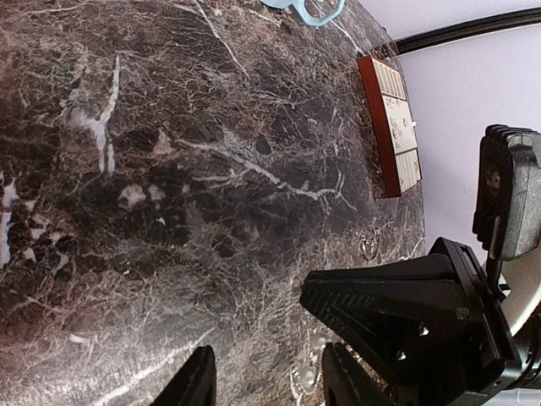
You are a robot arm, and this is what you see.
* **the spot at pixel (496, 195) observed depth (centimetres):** 9
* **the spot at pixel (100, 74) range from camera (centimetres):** 13
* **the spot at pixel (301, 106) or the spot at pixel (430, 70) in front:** spot at pixel (301, 106)
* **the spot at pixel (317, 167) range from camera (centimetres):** 27
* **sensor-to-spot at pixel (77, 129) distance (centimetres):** 12
